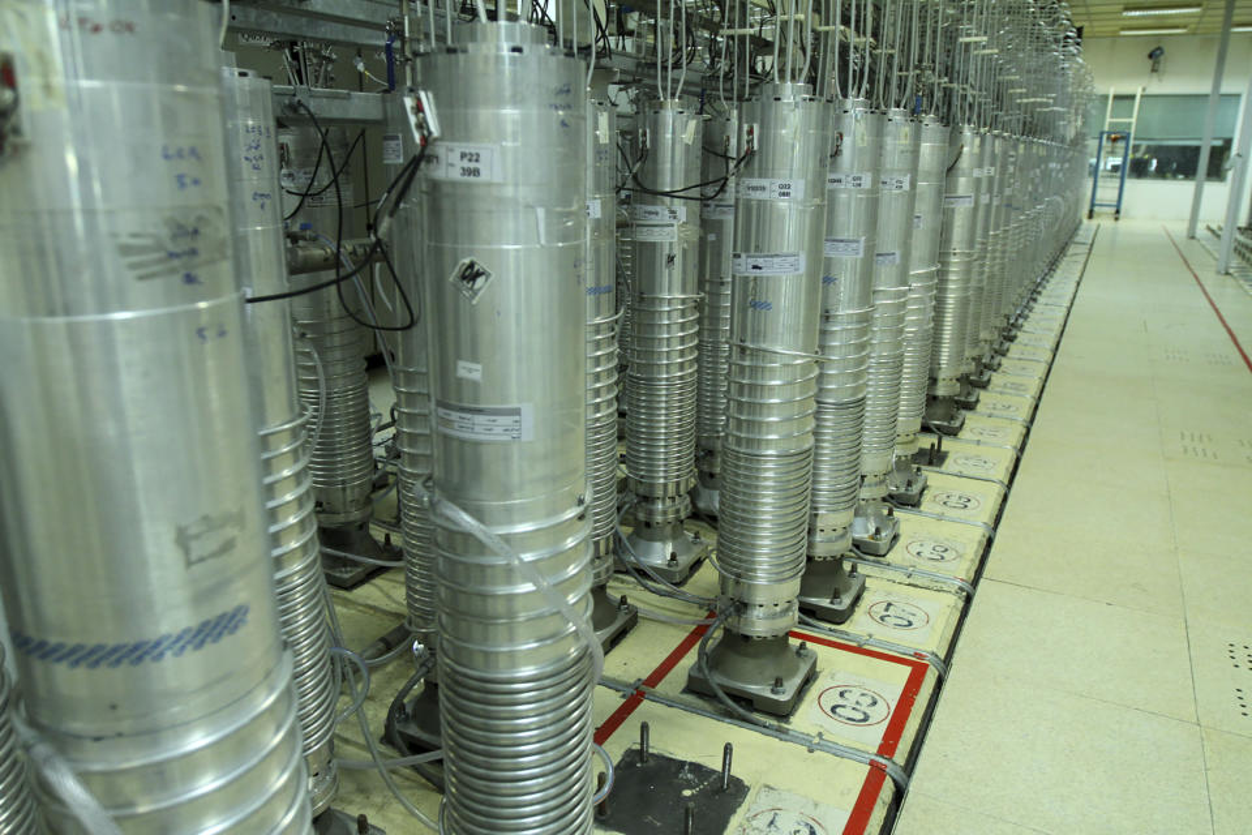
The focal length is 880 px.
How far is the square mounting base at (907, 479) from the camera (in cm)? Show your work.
Edges: (907, 459), (907, 507)
True size ~ 23.4 cm
Size in the image = 507 - 459 = 48 px
Distance = focal length * true size / size in the image = 880 * 23.4 / 48 = 429.0 cm
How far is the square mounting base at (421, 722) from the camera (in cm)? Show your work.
Edges: (422, 680), (427, 753)
True size ~ 20.1 cm
Size in the image = sqrt((427 - 422)**2 + (753 - 680)**2) = 73 px
Distance = focal length * true size / size in the image = 880 * 20.1 / 73 = 242.3 cm
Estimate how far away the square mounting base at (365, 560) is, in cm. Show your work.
Edges: (321, 555), (402, 555)
True size ~ 32.9 cm
Size in the image = 402 - 321 = 81 px
Distance = focal length * true size / size in the image = 880 * 32.9 / 81 = 357.4 cm
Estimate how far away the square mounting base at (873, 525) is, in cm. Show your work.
Edges: (876, 500), (876, 556)
True size ~ 24.0 cm
Size in the image = 556 - 500 = 56 px
Distance = focal length * true size / size in the image = 880 * 24.0 / 56 = 377.1 cm
